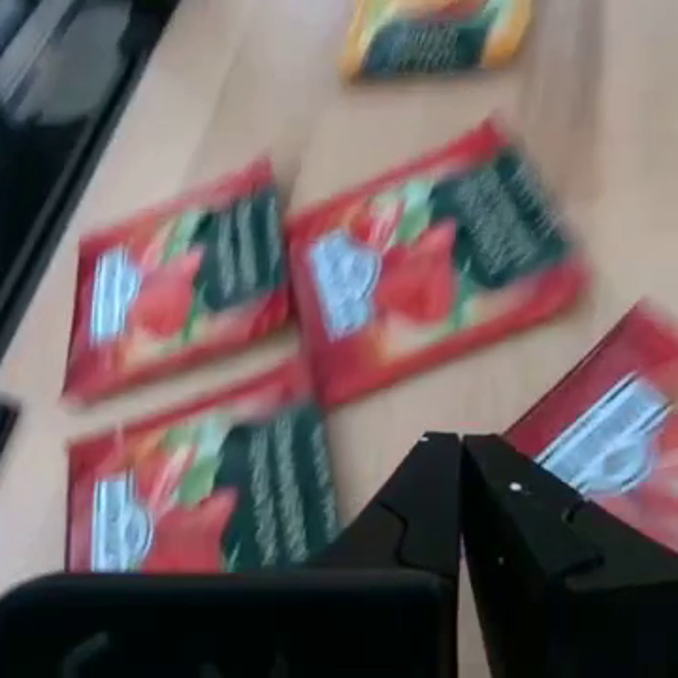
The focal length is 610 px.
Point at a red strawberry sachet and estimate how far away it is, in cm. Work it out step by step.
Location: (183, 292)
Edge pixels: (75, 327), (281, 240)
Apparent span = √((281 − 75)² + (327 − 240)²) = 224 px
Actual span ≈ 7.0 cm
Distance = focal length × actual span / apparent span = 610 × 7.0 / 224 = 19.1 cm
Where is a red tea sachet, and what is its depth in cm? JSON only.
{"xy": [200, 486], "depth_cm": 14.9}
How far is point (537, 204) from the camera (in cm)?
16.3
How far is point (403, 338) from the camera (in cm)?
15.4
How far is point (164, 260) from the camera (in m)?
0.190
